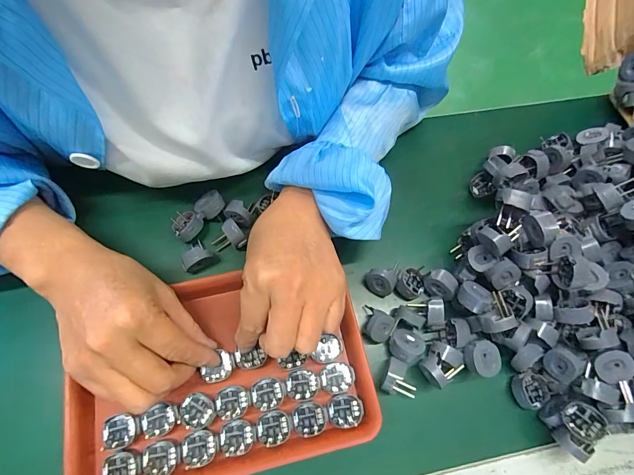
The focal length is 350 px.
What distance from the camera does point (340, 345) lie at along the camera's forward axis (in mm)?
310

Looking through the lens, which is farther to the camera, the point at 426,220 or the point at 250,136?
the point at 426,220

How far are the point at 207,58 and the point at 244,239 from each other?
157 mm

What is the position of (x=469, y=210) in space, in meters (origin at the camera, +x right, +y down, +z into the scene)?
(0.162, -0.029, 0.377)

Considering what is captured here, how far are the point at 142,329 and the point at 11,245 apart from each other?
0.126 m

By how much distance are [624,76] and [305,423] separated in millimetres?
506

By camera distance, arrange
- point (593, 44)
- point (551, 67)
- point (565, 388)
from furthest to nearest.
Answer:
point (551, 67) > point (593, 44) > point (565, 388)

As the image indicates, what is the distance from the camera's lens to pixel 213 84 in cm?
25.7

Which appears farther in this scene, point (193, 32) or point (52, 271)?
point (52, 271)

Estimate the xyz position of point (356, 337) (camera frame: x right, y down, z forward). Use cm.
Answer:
(3.4, 8.6, 30.5)

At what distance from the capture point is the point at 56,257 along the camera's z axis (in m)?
0.263

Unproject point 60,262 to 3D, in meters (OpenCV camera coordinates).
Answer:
(-0.190, 0.019, 0.262)

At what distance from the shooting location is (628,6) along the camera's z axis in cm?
40.4

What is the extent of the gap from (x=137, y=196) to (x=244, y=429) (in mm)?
259

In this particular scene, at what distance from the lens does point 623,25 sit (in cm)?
39.8

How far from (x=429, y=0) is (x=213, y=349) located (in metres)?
0.329

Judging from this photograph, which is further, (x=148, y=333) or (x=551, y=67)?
(x=551, y=67)

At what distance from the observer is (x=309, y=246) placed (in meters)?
0.274

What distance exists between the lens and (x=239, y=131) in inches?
11.95

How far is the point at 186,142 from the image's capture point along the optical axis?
279mm

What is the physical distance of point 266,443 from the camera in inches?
11.06

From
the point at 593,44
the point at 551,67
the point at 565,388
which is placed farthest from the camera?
the point at 551,67

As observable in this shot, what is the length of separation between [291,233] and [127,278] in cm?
12.3
